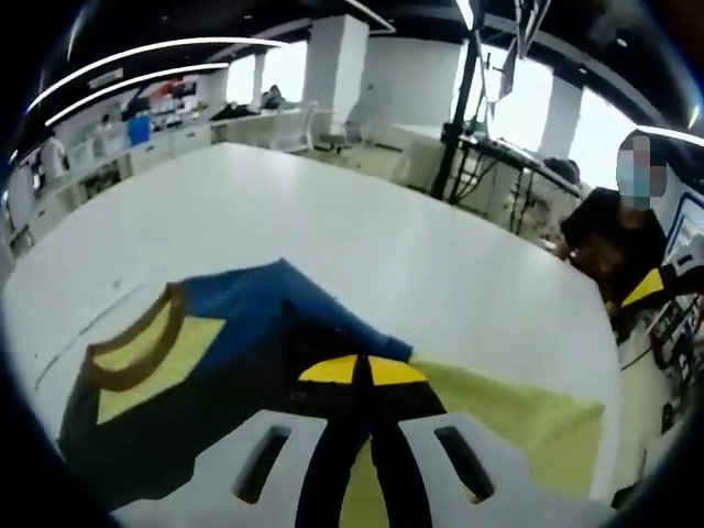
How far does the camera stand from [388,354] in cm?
14.7

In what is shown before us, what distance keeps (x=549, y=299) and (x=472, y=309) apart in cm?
14.2

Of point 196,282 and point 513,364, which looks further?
point 196,282

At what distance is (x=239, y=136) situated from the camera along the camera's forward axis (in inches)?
93.44

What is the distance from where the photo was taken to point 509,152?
1.191ft

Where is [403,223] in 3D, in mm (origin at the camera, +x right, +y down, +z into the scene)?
(59, -50, 321)

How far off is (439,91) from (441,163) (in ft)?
13.503

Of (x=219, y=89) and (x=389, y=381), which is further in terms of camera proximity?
(x=219, y=89)

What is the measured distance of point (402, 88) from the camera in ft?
11.653

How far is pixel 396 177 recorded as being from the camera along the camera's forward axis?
192.6 cm

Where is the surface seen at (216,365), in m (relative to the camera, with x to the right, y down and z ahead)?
(-0.100, 0.073, 0.127)

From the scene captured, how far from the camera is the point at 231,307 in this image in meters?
0.167

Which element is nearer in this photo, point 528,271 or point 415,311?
point 415,311

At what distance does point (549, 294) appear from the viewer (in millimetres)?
241

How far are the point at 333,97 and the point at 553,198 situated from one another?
3666 mm

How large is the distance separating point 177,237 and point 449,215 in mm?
414

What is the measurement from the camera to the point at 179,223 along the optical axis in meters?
0.257

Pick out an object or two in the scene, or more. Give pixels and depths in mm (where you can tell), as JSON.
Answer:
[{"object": "pale yellow template cloth", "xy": [517, 422], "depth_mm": 113}, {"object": "blue garment", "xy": [259, 303], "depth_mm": 175}, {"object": "person", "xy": [616, 237]}, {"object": "white table", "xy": [331, 210], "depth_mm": 325}]
